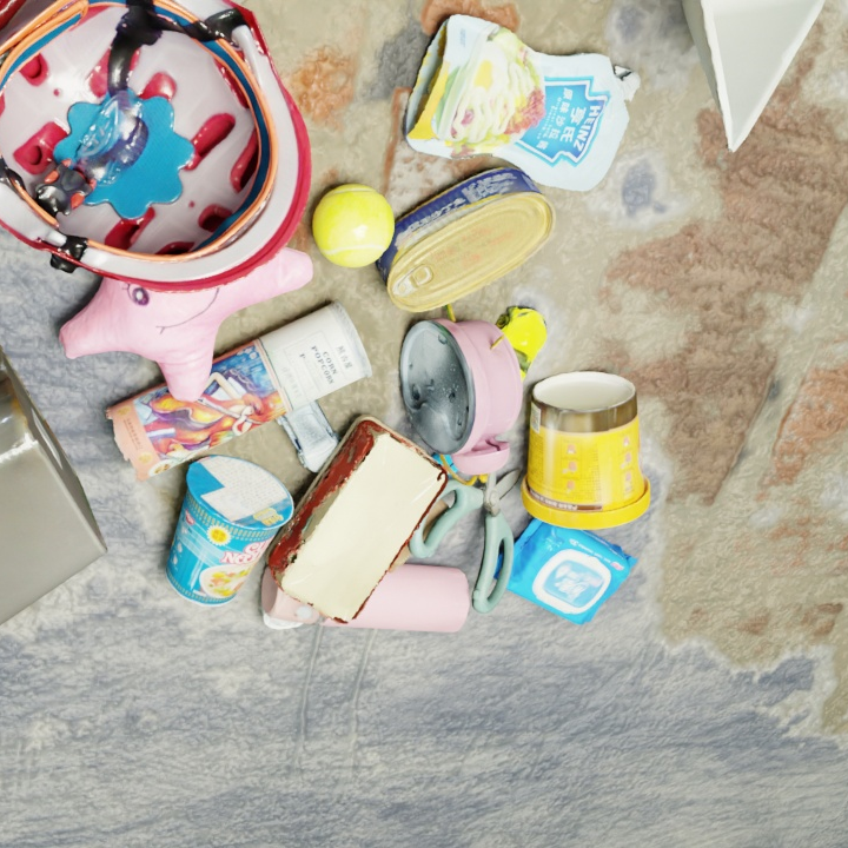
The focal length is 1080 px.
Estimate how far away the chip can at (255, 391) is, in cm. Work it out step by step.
Edges: (117, 447), (358, 334)
True span across the view ≈ 22.2 cm
Apparent span = sqrt((358 - 117)^2 + (447 - 334)^2) = 266 px
Depth = focal length * true span / apparent span = 1080 * 22.2 / 266 = 90.1 cm
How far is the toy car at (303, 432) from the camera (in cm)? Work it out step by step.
Edges: (285, 414), (318, 471)
True span across the view ≈ 5.9 cm
Apparent span = sqrt((318 - 285)^2 + (471 - 414)^2) = 66 px
Depth = focal length * true span / apparent span = 1080 * 5.9 / 66 = 96.5 cm
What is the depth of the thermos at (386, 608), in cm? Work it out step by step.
Edges: (261, 594), (469, 598)
True span across the view ≈ 20.4 cm
Apparent span = sqrt((469 - 261)^2 + (598 - 594)^2) = 208 px
Depth = focal length * true span / apparent span = 1080 * 20.4 / 208 = 105.9 cm
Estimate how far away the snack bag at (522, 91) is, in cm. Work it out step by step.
Edges: (416, 77), (623, 137)
True span across the view ≈ 17.2 cm
Apparent span = sqrt((623 - 416)^2 + (137 - 77)^2) = 216 px
Depth = focal length * true span / apparent span = 1080 * 17.2 / 216 = 86.0 cm
